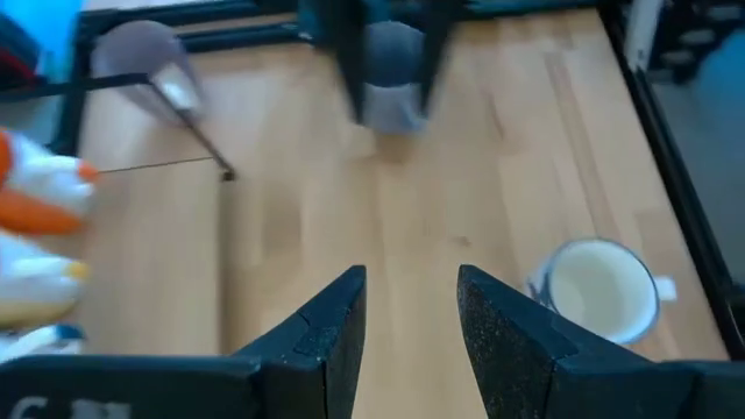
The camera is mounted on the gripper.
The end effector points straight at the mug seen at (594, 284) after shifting 17.0 cm right and 10.6 cm down.
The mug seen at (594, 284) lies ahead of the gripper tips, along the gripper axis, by 17.5 cm.
